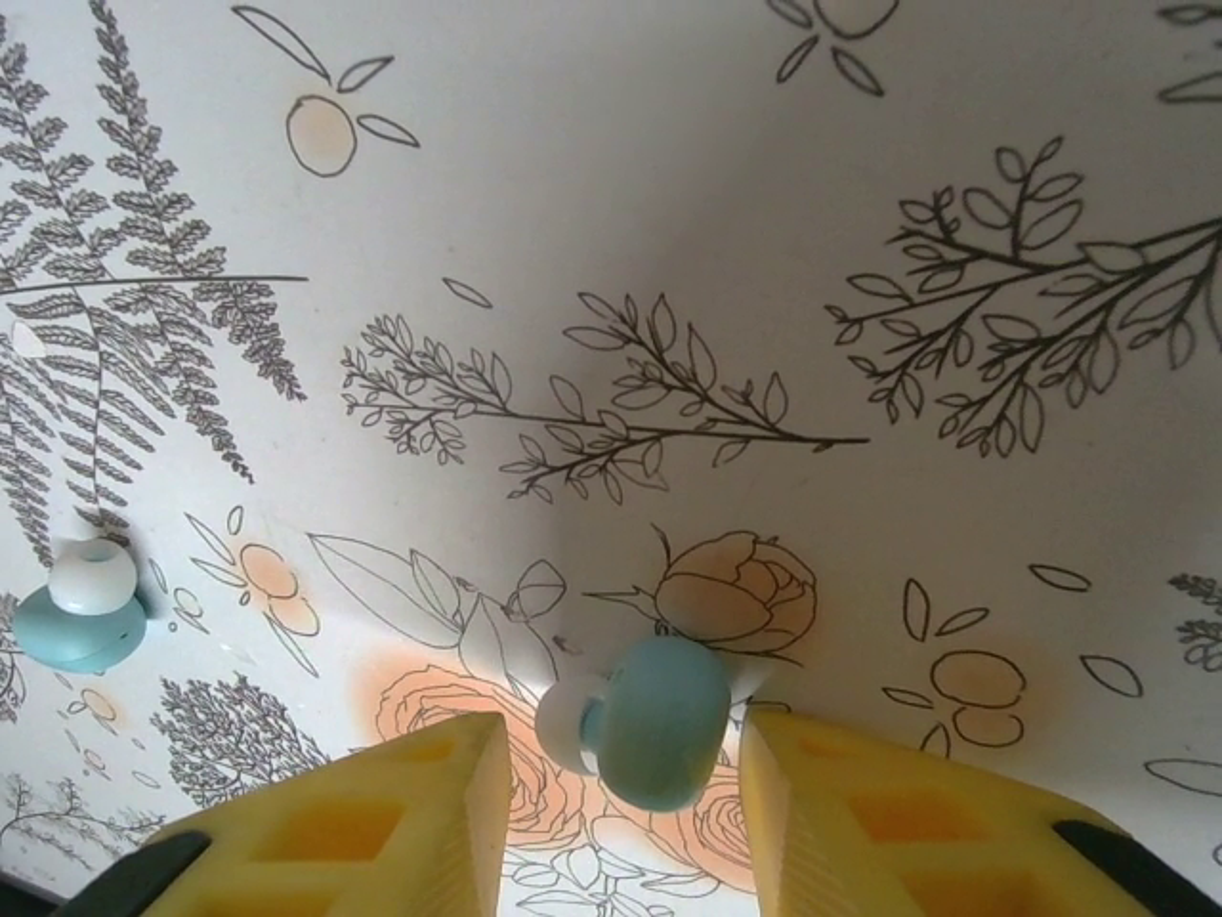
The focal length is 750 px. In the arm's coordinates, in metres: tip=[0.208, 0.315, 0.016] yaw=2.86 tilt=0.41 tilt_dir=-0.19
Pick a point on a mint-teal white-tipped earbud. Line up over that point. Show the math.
Mint-teal white-tipped earbud: pixel (650, 717)
Going straight down, the gripper lands at: (626, 742)
Offset right in the image ≈ 0.005 m
Offset up in the image ≈ 0.011 m
Image right, in the arm's axes = (cos(yaw), sin(yaw)) = (cos(2.86), sin(2.86)) = (-0.961, 0.278)
Image up, in the arm's axes = (-sin(yaw), cos(yaw)) = (-0.278, -0.961)
Move = offset right · image right + offset up · image up = 0.005 · (-0.961, 0.278) + 0.011 · (-0.278, -0.961) = (-0.008, -0.009) m
New position = tip + move = (0.208, 0.315) + (-0.008, -0.009) = (0.200, 0.306) m
Distance to move = √((-0.008)² + (-0.009)²) = 0.012 m
Lined up before moving (within 0.02 m)? 0.012 < 0.02, so yes
